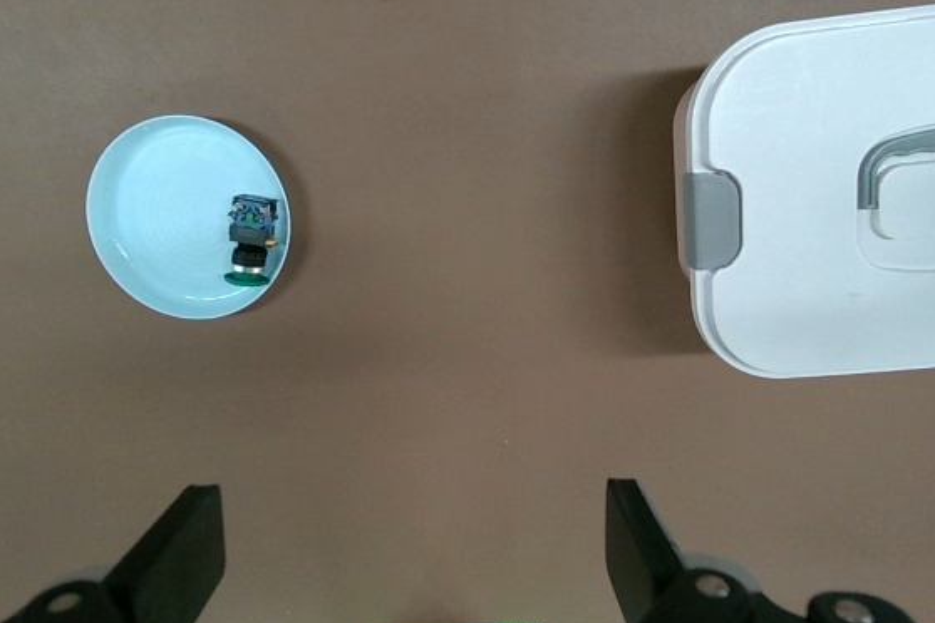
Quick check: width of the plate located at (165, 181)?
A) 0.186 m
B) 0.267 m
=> A
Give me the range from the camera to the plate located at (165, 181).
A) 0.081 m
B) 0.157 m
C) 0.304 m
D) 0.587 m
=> D
